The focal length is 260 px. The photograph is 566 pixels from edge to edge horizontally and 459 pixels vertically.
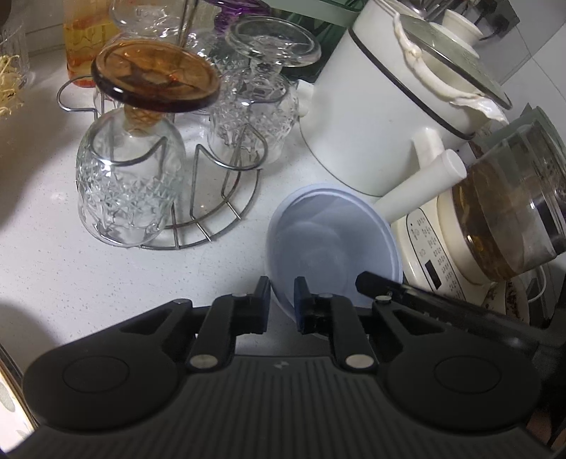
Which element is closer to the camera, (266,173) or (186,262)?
(186,262)

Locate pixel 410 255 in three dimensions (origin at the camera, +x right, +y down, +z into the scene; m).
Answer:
(0.124, 0.032, 0.238)

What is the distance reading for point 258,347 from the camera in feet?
0.610

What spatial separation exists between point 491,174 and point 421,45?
6.39 inches

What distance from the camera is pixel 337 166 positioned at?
27.1 centimetres

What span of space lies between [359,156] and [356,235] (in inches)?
3.18

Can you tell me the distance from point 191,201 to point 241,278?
7.3 cm

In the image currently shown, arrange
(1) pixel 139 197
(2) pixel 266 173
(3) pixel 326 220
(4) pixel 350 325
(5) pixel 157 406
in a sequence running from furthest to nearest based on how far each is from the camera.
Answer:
(2) pixel 266 173
(3) pixel 326 220
(1) pixel 139 197
(4) pixel 350 325
(5) pixel 157 406

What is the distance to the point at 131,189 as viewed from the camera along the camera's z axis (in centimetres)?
11.9

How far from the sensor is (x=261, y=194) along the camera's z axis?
0.243 metres

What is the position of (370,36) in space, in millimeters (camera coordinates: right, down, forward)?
(72, -155, 172)

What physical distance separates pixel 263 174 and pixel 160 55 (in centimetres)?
16.7

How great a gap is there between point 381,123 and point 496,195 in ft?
0.489

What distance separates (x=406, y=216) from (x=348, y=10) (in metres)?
0.242

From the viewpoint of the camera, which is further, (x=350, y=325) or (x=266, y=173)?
(x=266, y=173)

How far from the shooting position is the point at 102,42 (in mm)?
182

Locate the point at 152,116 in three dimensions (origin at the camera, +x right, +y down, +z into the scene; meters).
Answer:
(-0.059, -0.048, 0.104)

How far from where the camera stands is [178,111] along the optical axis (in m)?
0.084

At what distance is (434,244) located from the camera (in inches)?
10.24

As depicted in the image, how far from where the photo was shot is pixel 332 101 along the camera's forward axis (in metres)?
0.234

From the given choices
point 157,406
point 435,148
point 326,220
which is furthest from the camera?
point 326,220

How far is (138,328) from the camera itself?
75 mm

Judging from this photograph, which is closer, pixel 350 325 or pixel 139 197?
pixel 350 325
